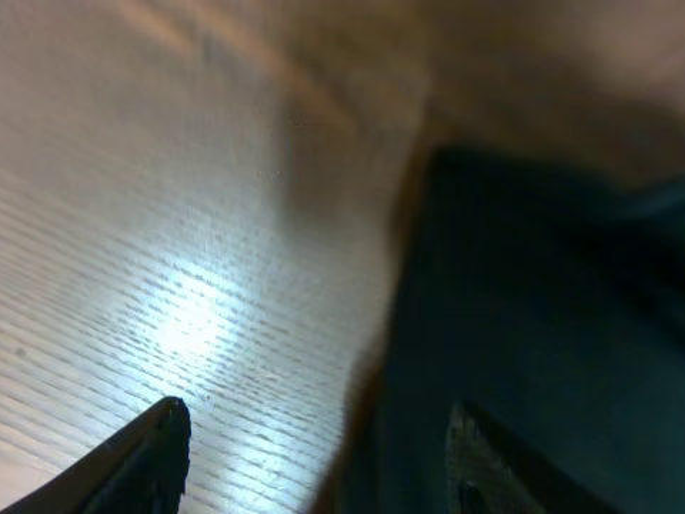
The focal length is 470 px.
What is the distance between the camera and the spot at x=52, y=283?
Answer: 0.168 metres
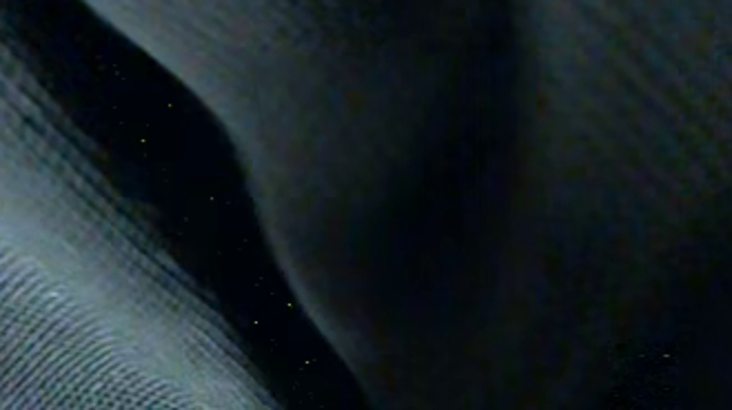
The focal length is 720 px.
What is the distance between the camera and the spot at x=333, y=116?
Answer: 0.085 metres
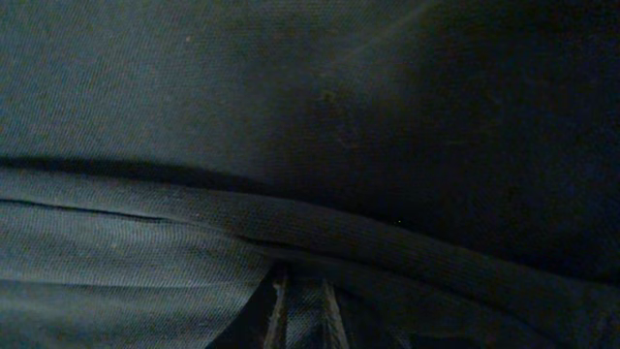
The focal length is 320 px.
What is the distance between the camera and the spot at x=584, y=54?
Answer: 0.081 metres
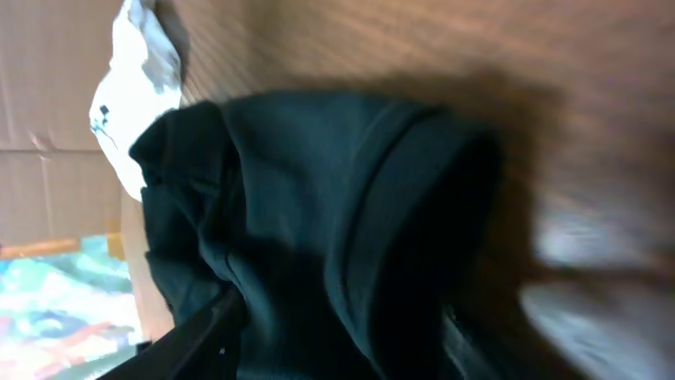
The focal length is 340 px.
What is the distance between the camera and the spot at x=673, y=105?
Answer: 0.063 metres
